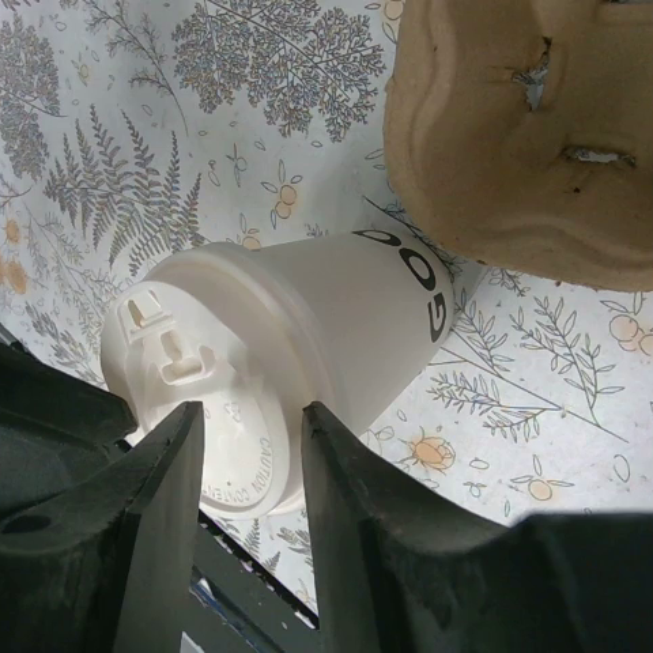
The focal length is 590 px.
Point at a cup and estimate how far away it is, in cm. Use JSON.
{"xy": [279, 327], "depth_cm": 15.6}
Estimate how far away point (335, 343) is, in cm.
17.0
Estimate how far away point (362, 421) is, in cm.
18.6
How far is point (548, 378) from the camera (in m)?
0.226
